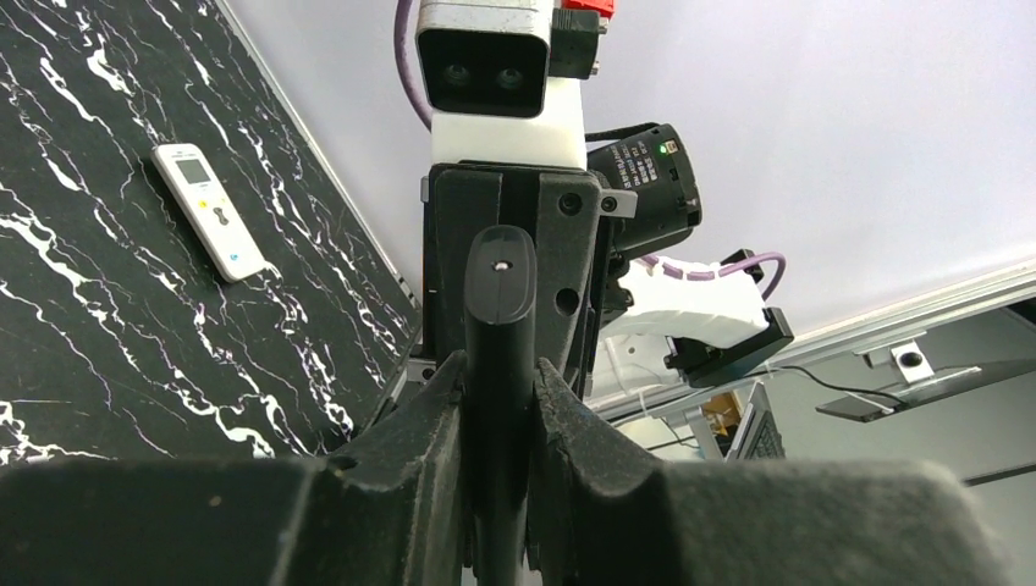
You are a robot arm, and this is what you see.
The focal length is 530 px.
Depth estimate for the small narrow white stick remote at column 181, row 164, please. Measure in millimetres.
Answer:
About 465 millimetres from the camera.
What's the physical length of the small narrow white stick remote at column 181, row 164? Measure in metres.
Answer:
Probably 0.133 metres.
